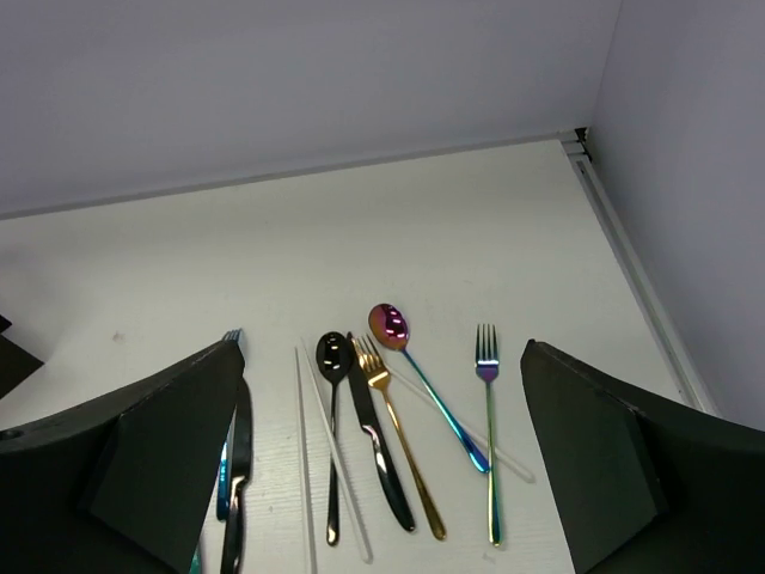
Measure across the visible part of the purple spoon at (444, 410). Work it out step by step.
Actual size ~ 20.2 cm
Edges: (375, 306), (485, 471)
Size in the image = sqrt((485 - 375)**2 + (471 - 306)**2) = 198 px
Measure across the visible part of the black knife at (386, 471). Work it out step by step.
Actual size ~ 16.9 cm
Edges: (351, 364), (405, 529)
Size in the image = sqrt((405 - 351)**2 + (529 - 364)**2) = 174 px
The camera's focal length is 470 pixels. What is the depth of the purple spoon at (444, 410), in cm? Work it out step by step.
Distance = focal length * actual size / size in the image = 470 * 20.2 / 198 = 47.9 cm
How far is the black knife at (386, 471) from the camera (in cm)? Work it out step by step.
Distance = focal length * actual size / size in the image = 470 * 16.9 / 174 = 45.6 cm
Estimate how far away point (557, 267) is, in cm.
55.4
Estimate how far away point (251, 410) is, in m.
0.50
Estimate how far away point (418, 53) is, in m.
0.61
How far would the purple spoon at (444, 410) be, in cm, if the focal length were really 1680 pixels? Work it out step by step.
Distance = focal length * actual size / size in the image = 1680 * 20.2 / 198 = 171.4 cm
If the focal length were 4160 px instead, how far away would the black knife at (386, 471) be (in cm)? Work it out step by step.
Distance = focal length * actual size / size in the image = 4160 * 16.9 / 174 = 404.0 cm
